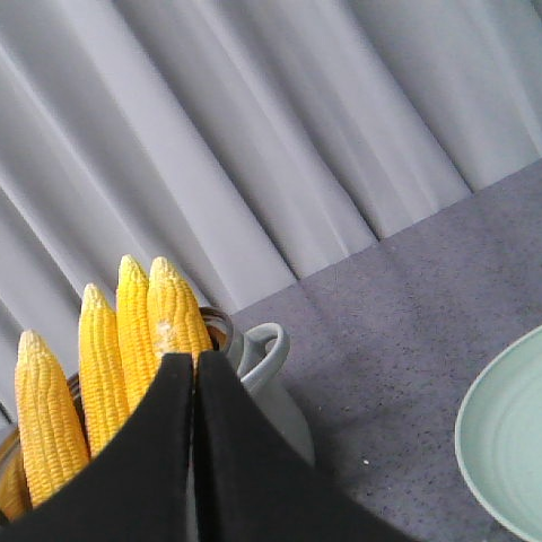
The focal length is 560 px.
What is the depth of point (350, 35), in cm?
67.0
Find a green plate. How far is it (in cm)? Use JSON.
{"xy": [507, 412], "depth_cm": 35.9}
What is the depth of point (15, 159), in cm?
83.5
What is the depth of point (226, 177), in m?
0.769
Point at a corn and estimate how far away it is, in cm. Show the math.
Pixel: (51, 431)
Edges: (20, 420), (74, 410)
Size in the image = √((74 - 20)² + (420 - 410)²) = 55 px
Actual size ≈ 4.4 cm
Depth = focal length × actual size / size in the image = 560 × 4.4 / 55 = 44.8 cm
